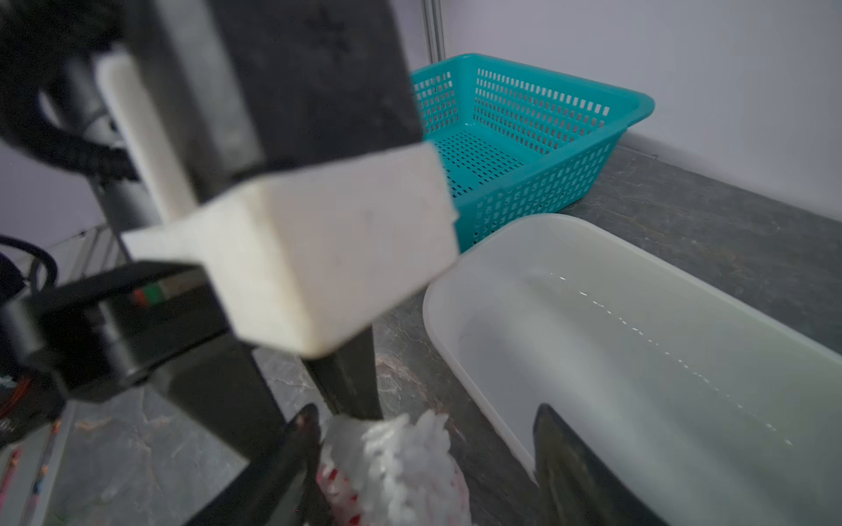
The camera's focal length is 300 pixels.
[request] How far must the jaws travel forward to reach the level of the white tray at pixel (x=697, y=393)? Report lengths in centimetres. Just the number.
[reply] 7.8
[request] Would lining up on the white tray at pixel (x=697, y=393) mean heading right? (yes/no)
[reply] Yes
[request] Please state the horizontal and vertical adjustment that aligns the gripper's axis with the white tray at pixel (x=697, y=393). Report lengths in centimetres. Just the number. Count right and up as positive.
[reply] [18.4, -7.9]
